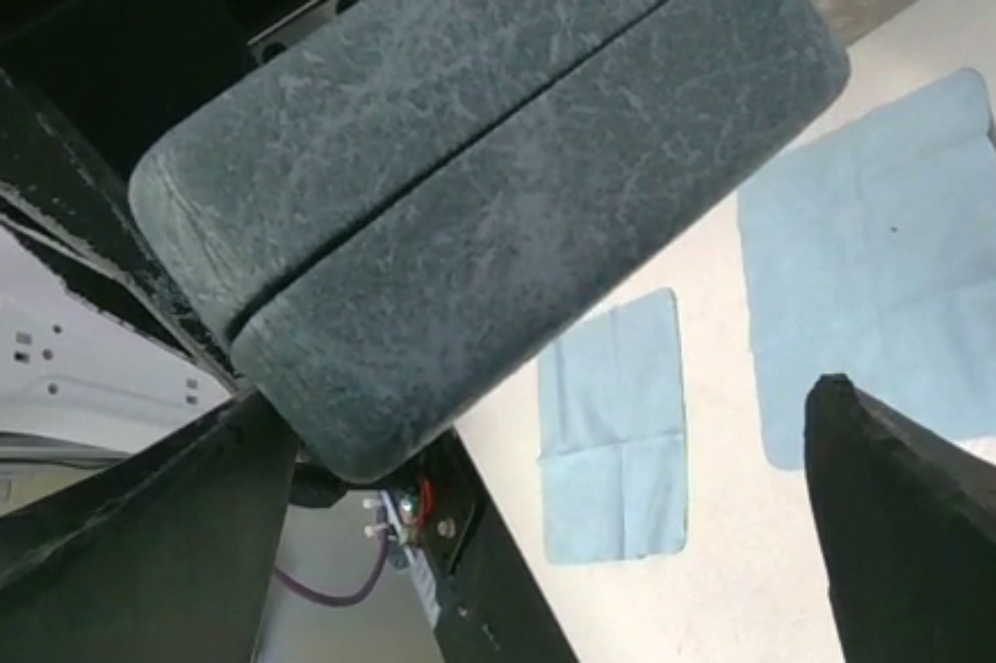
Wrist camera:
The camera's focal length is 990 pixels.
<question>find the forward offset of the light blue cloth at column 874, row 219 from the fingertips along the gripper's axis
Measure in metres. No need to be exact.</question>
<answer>0.19 metres.</answer>
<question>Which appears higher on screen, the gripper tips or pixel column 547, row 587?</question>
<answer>The gripper tips.</answer>
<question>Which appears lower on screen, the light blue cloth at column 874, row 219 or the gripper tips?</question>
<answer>The gripper tips.</answer>
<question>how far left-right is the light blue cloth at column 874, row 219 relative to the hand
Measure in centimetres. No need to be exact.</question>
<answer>13 centimetres to the right.</answer>
